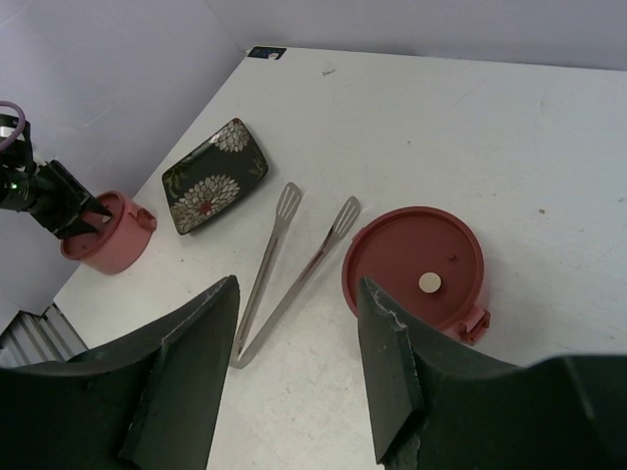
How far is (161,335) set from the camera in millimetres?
88

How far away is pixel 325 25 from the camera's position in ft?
2.413

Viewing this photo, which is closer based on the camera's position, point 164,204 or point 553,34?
point 553,34

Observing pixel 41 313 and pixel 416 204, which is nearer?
pixel 416 204

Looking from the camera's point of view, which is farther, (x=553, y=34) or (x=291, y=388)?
(x=553, y=34)

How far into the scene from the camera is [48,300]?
81.3 centimetres

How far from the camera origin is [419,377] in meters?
0.069

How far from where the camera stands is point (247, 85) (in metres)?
0.842

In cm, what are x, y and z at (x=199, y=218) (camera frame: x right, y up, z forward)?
(-19.5, 2.7, 67.5)

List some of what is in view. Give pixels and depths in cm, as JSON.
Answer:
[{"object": "flat lid", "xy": [409, 259], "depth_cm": 41.2}]

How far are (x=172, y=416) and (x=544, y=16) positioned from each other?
61.0 cm

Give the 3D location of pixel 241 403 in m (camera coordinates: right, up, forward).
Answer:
(-0.089, -0.210, 0.484)

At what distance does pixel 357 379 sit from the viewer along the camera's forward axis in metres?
0.437

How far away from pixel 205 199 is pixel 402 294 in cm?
43.0

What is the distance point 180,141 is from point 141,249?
0.876 feet

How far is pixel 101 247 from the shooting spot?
655mm

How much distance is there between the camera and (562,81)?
20.09 inches

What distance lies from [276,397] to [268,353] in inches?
2.25
